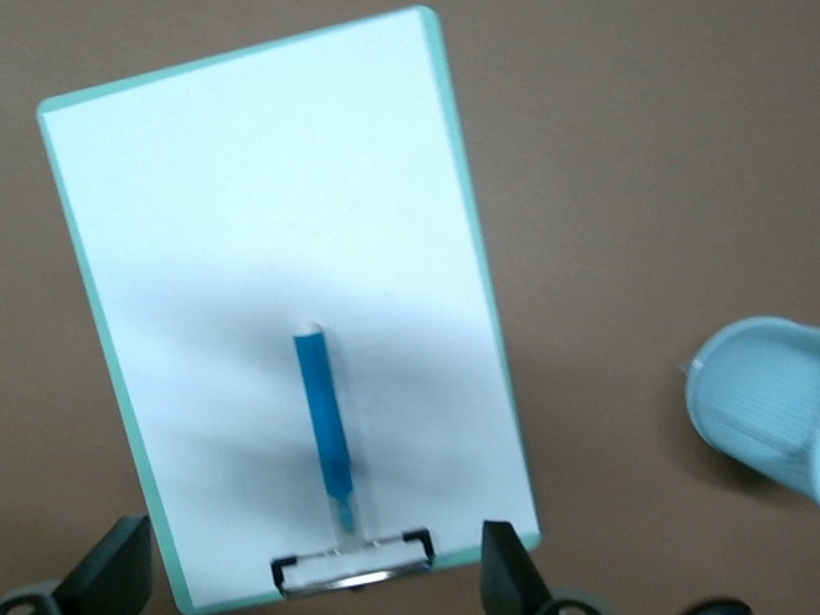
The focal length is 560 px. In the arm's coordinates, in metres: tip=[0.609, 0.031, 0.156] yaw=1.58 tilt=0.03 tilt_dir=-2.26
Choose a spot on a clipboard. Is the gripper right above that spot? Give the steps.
Clipboard: at (282, 197)
Spot straight below the gripper: (343, 409)
Offset right in the picture ≈ -0.031 m
Offset up in the picture ≈ 0.118 m
Picture right, in the arm's axes = (cos(yaw), sin(yaw)) = (cos(1.58), sin(1.58)) = (-0.009, 1.000)
Picture up, in the arm's axes = (-sin(yaw), cos(yaw)) = (-1.000, -0.009)
Move = offset right * picture right + offset up * picture up = -0.031 * (-0.009, 1.000) + 0.118 * (-1.000, -0.009) = (-0.118, -0.032) m
New position = tip + move = (0.609, 0.031) + (-0.118, -0.032) = (0.491, -0.001) m
Distance to move = sqrt((-0.118)^2 + (-0.032)^2) = 0.122 m
Lined up (within 0.02 m)? 0.122 >= 0.02, so no
